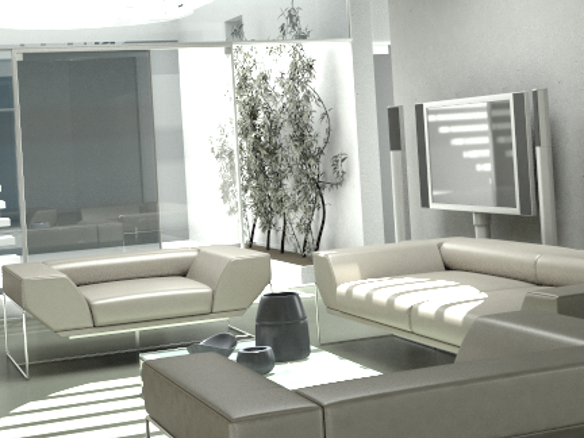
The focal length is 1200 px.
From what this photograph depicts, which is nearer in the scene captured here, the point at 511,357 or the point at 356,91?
the point at 511,357

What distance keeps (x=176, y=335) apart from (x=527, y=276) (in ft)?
9.03

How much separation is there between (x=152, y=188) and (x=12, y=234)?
3.74ft

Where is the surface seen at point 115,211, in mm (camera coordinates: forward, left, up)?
(9805, 1411, 68)

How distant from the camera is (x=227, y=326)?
331 inches

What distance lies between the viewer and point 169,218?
9958 mm

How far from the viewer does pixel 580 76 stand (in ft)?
23.4

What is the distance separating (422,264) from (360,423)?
414 cm

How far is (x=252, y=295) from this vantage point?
7361mm

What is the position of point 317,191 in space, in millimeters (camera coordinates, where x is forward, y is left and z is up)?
(11065, -233, 258)

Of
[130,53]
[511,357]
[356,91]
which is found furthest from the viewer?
[356,91]

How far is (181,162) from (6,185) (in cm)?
140

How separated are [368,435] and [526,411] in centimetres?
47

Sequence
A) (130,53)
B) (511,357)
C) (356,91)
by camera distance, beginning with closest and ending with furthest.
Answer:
(511,357) → (130,53) → (356,91)

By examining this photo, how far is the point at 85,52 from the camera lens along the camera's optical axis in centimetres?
967

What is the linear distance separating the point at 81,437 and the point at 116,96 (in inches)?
186

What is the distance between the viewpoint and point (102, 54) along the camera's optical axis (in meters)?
9.71

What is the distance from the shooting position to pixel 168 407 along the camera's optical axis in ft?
12.0

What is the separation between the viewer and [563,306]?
472cm

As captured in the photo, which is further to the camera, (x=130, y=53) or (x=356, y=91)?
(x=356, y=91)

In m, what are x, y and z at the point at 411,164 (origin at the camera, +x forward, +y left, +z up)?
(9.50, -0.95, 0.44)

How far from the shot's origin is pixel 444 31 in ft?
28.8
